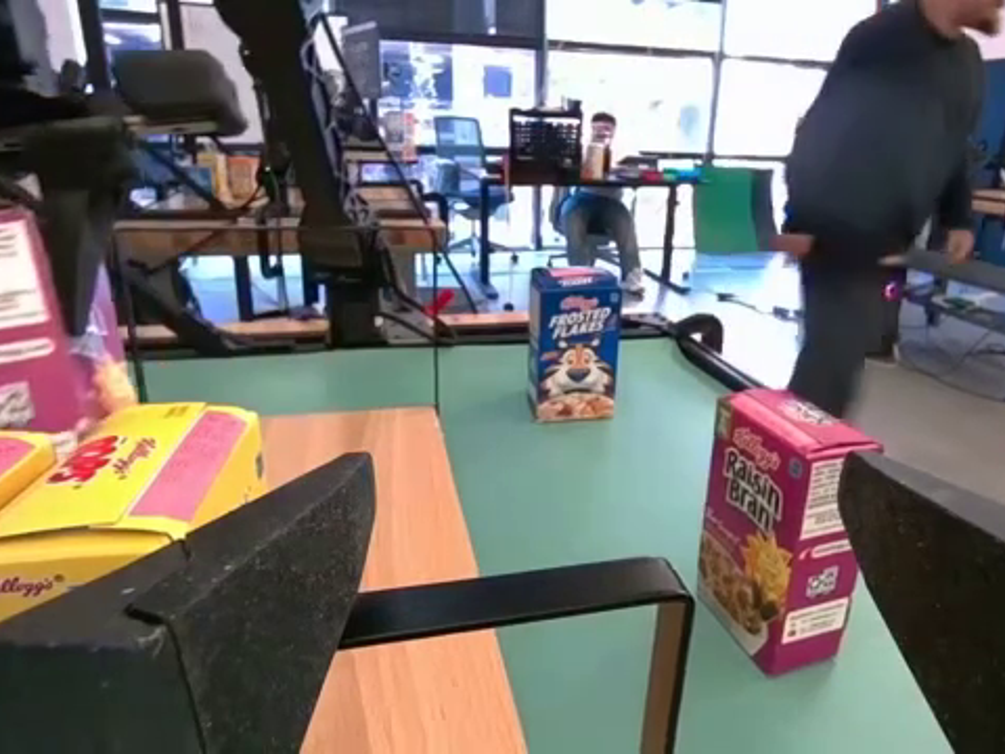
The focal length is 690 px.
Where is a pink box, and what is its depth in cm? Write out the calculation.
Pixel: (775, 551)
Endpoints: (758, 665), (802, 401)
Apparent size = √((802 − 758)² + (665 − 401)²) = 268 px
Real size ≈ 13.3 cm
Depth = focal length × real size ÷ apparent size = 690 × 13.3 ÷ 268 = 34.2 cm
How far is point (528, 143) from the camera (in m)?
4.01
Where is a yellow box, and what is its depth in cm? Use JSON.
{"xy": [166, 470], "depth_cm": 15.5}
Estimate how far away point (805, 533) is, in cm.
30.4
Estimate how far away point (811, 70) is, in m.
4.56
